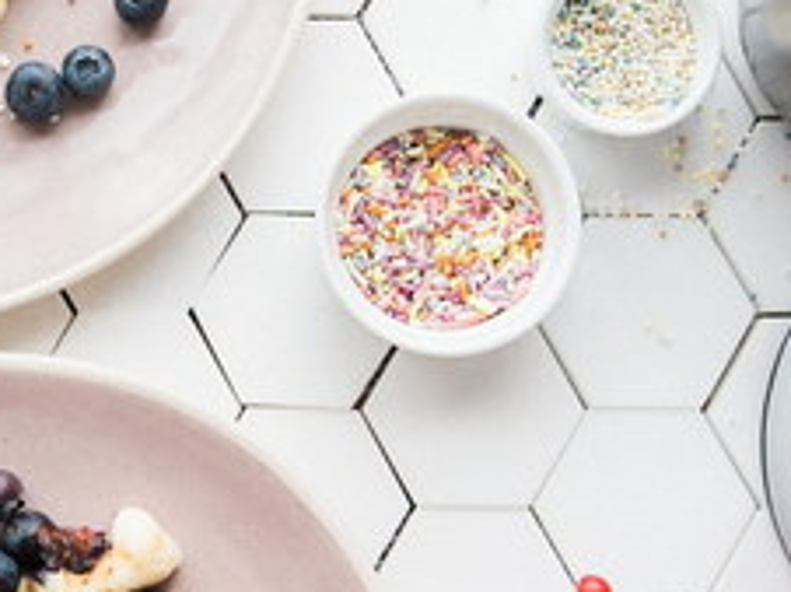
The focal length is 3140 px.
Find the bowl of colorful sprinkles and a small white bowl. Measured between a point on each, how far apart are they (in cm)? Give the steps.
Bowl of colorful sprinkles: pixel (449, 225), depth: about 84.0 cm
Small white bowl: pixel (547, 197), depth: about 83.9 cm
Gap across the image: about 2.7 cm
Depth gap = 84.0 - 83.9 = 0.1 cm
Straight-line distance = sqrt(gap across the image^2 + depth gap^2) = sqrt(2.7^2 + 0.1^2) = 2.7 cm
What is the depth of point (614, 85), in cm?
84.2
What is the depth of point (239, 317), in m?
0.856
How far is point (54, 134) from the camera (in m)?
0.841
